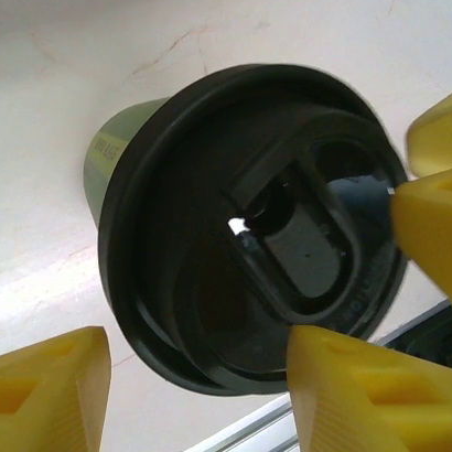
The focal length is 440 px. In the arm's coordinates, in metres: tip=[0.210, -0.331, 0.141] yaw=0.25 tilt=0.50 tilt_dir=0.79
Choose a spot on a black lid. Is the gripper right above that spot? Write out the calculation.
Black lid: at (250, 254)
Going straight down, the gripper lands at: (198, 348)
Error right in the image ≈ 0.010 m
Error up in the image ≈ 0.021 m
Image right, in the arm's axes = (cos(yaw), sin(yaw)) = (cos(0.25), sin(0.25)) = (0.969, 0.247)
Image up, in the arm's axes = (-sin(yaw), cos(yaw)) = (-0.247, 0.969)
Move = error right · image right + error up · image up = 0.010 · (0.969, 0.247) + 0.021 · (-0.247, 0.969) = (0.005, 0.023) m
Target = tip + move = (0.210, -0.331) + (0.005, 0.023) = (0.215, -0.308) m
Distance to move = √(0.005² + 0.023²) = 0.024 m
Lined up (within 0.02 m)? 0.024 ≥ 0.02, so no
